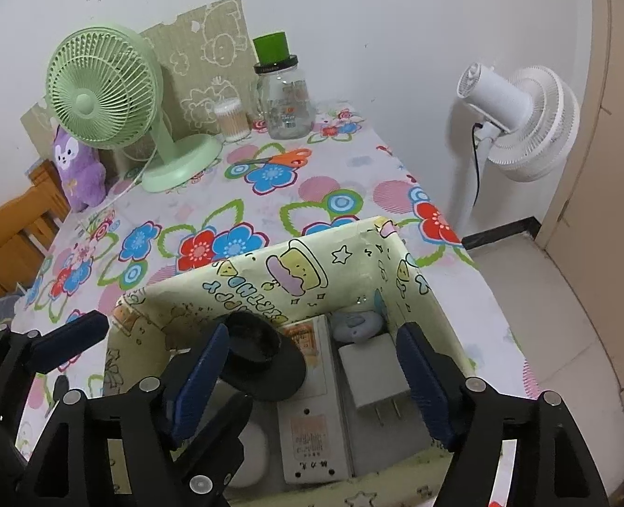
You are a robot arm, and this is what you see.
Is the spot at pixel 213,80 out past 30 cm from the camera? Answer yes or no.
Yes.
Would the spot at pixel 397,458 be farther from the viewpoint than the spot at pixel 164,331? Answer yes or no.
No.
Estimate the depth separation of the spot at pixel 518,265 relative to the spot at pixel 468,265. (in cm)
76.0 cm.
